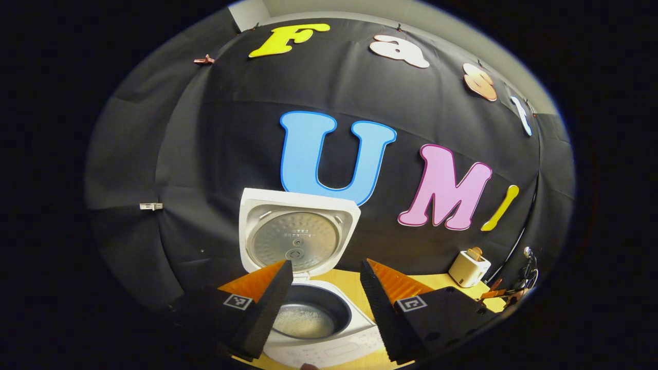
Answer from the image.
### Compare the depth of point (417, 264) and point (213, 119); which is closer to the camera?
Point (213, 119).

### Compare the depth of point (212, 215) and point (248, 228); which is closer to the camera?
Point (248, 228).

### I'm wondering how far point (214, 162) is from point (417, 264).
Approx. 36.5 in.

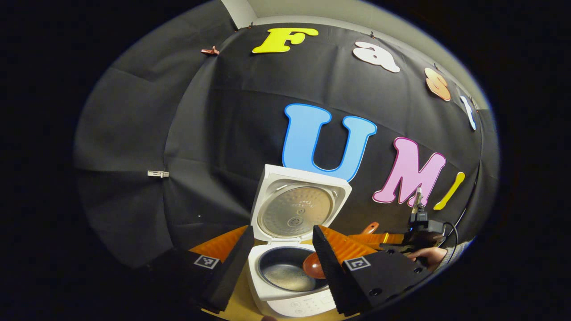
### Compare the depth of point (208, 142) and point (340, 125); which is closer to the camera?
Point (340, 125).

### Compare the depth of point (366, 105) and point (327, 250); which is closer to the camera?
Point (327, 250).

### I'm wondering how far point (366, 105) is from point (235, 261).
Approx. 22.9 in.

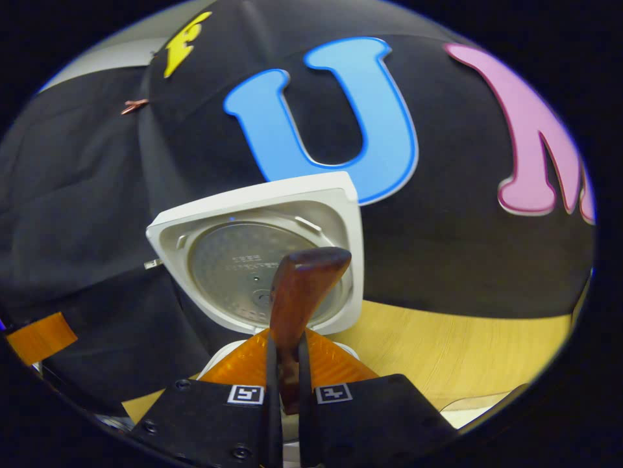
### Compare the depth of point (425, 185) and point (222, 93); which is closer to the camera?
Point (425, 185).

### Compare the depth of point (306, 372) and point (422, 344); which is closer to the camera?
Point (306, 372).

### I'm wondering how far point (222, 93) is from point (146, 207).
Approx. 21.8 in.

